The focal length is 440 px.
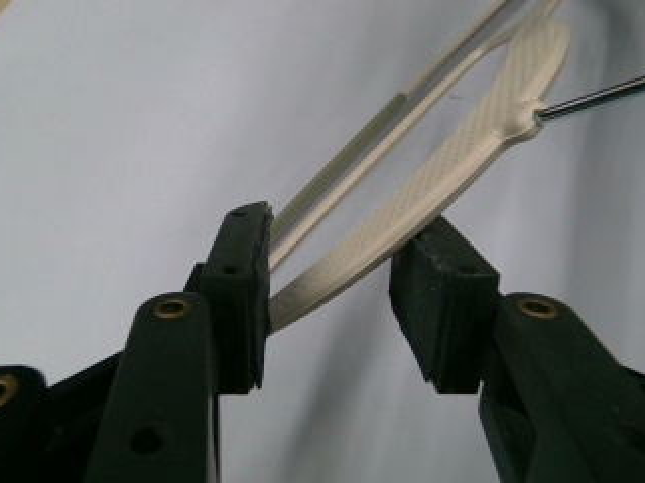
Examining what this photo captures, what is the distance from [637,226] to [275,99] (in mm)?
184

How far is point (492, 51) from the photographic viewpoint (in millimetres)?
236

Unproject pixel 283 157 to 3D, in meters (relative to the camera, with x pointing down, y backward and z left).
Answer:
(-0.043, -0.226, 0.020)

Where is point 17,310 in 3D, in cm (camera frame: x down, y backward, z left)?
(3.4, -20.8, 15.0)

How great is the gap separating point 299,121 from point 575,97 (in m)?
0.136

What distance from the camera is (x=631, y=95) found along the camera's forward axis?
0.209m

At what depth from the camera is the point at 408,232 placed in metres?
0.090

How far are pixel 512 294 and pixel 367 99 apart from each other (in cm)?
17.8

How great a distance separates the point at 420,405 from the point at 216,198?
13.5cm

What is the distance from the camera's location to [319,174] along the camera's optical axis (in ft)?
0.707

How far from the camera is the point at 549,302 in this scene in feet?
0.257

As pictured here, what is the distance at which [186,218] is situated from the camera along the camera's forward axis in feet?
0.714

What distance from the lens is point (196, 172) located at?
0.759 feet

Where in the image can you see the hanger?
(440, 172)

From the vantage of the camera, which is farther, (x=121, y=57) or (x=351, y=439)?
(x=121, y=57)

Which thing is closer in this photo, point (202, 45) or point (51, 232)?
point (51, 232)

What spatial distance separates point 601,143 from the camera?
7.85 inches

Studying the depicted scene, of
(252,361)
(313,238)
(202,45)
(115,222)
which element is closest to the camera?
(252,361)
